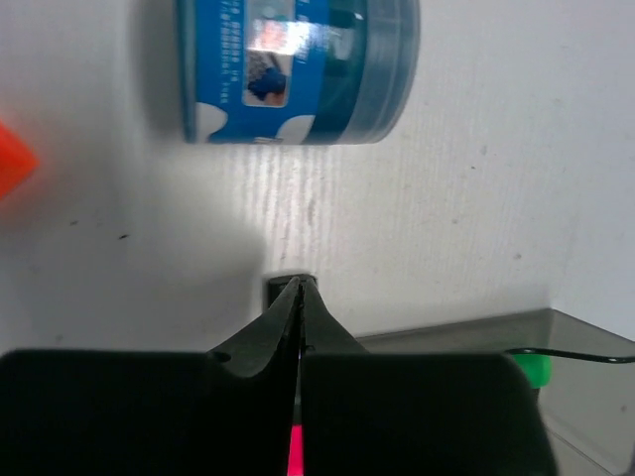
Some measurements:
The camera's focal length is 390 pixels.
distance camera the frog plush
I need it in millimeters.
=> This image doesn't seem to have a frog plush in it.
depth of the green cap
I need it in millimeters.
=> The photo places the green cap at a depth of 233 millimetres.
